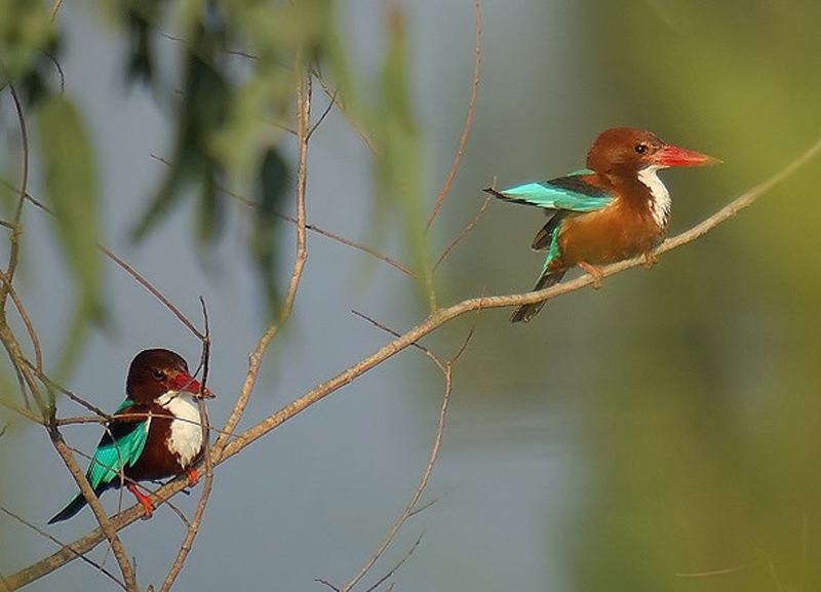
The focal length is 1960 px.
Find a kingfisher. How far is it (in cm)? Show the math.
Position in the image: (603, 207)
Opposite edges: (511, 316), (673, 146)
Apparent span = sqrt((673 - 511)^2 + (316 - 146)^2) = 235 px
Actual span: about 19.5 cm
Depth = focal length * actual span / apparent span = 1960 * 19.5 / 235 = 162.6 cm
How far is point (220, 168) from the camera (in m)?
1.524
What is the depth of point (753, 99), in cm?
161.5
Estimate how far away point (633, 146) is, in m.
1.659
